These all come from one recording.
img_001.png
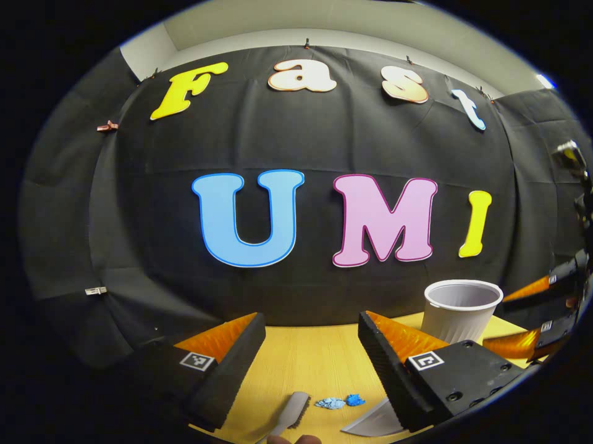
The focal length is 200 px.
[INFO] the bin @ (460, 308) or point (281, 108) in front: the bin @ (460, 308)
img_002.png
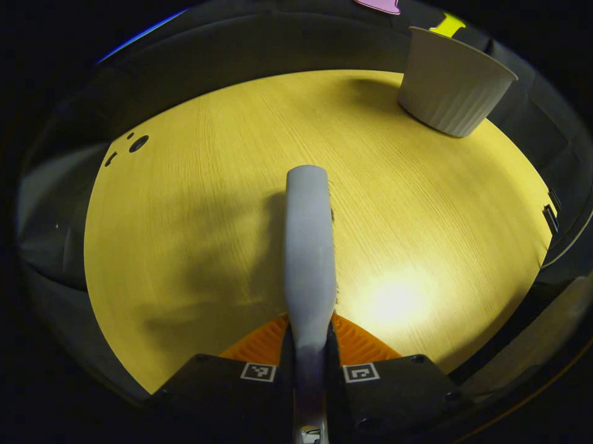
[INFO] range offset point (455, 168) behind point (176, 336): 68 mm
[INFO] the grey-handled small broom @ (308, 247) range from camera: 125 mm
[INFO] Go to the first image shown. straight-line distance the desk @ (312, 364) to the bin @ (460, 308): 447 mm
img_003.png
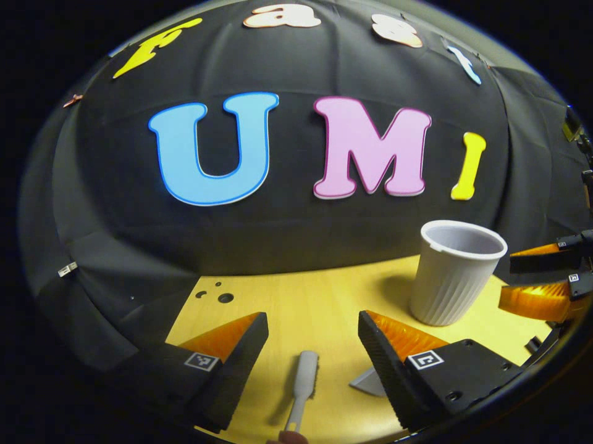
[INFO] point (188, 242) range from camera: 478 mm
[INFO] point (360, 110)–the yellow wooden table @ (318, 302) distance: 572 mm
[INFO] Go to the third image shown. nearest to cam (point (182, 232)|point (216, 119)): point (216, 119)
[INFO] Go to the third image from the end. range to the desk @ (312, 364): 445 mm
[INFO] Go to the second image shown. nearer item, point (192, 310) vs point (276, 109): point (192, 310)
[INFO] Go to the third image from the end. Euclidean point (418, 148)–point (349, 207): 312 mm
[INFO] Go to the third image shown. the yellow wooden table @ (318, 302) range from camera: 506 mm
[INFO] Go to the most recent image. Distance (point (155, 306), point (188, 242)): 339 mm
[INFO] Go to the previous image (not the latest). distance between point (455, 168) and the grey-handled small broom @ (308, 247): 274 mm
